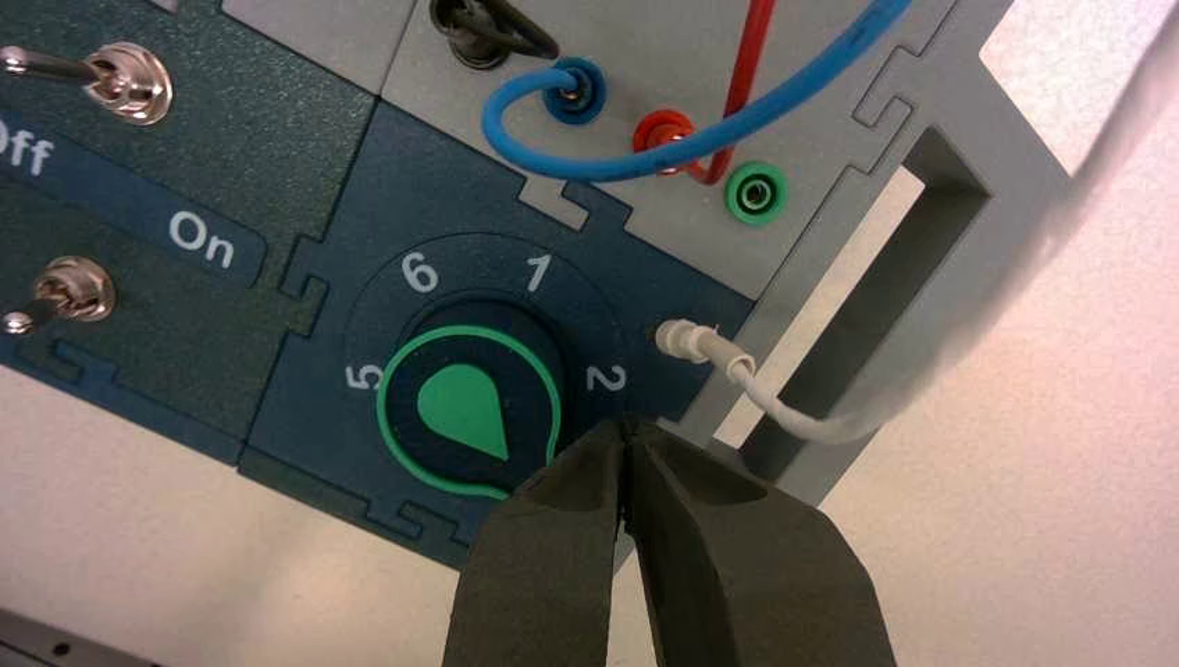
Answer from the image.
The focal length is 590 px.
<question>Does the teal-green knob fit in 2 cm of space side to side? Reply YES or NO.</question>
<answer>NO</answer>
<question>Camera distance of the teal-green knob? (Unit: cm)</question>
<answer>Depth: 13.0 cm.</answer>
